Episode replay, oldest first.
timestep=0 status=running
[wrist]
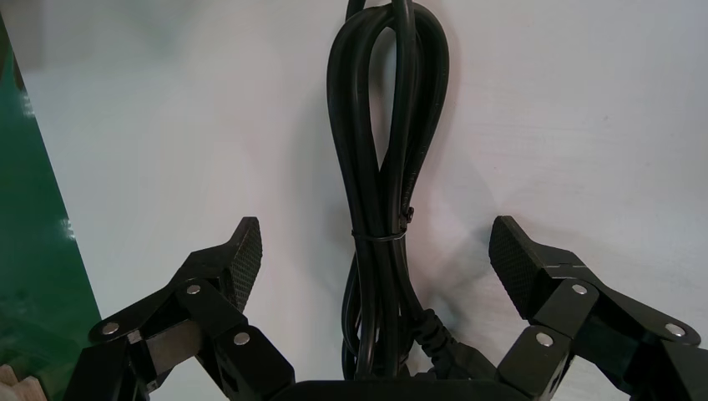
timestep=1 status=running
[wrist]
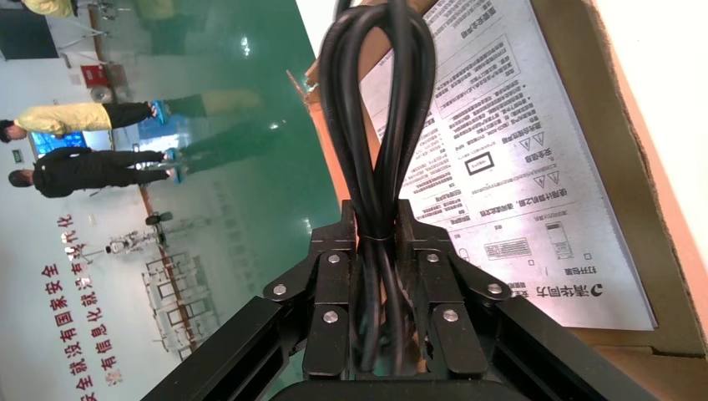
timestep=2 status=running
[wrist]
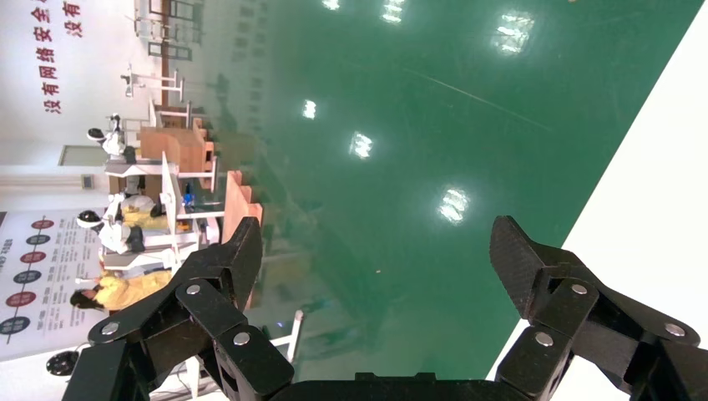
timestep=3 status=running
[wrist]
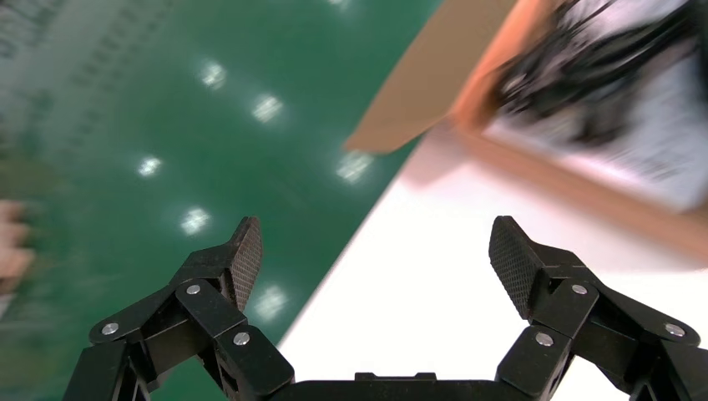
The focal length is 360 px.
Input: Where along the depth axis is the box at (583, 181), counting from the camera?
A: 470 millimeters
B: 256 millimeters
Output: B: 256 millimeters
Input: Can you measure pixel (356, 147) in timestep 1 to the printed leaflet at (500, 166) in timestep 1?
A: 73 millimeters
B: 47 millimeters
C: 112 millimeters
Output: C: 112 millimeters
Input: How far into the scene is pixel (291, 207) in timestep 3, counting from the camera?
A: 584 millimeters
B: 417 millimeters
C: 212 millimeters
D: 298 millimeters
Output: B: 417 millimeters
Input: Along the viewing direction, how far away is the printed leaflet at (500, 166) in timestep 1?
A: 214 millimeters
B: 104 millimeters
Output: A: 214 millimeters
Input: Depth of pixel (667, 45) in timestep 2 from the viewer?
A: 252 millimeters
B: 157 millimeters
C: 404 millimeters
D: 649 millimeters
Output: A: 252 millimeters
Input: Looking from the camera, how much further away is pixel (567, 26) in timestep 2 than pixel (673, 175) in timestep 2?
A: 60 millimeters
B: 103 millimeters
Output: A: 60 millimeters
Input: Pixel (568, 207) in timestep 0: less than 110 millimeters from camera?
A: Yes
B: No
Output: B: No
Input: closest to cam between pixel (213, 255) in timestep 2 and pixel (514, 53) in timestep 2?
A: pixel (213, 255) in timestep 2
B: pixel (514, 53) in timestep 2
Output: A: pixel (213, 255) in timestep 2
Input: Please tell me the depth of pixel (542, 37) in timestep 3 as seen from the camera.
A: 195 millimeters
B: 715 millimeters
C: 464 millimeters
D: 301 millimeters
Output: D: 301 millimeters
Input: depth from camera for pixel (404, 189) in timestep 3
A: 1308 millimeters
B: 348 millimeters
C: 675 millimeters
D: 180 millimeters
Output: B: 348 millimeters
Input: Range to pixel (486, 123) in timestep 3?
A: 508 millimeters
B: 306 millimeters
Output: B: 306 millimeters
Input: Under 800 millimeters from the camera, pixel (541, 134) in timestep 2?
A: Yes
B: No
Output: A: Yes
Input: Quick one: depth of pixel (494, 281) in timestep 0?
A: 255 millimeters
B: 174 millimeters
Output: B: 174 millimeters
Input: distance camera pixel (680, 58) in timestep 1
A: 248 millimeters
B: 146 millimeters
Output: B: 146 millimeters
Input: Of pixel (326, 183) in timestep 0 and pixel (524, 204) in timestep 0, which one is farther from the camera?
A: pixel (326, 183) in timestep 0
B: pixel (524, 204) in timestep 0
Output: A: pixel (326, 183) in timestep 0
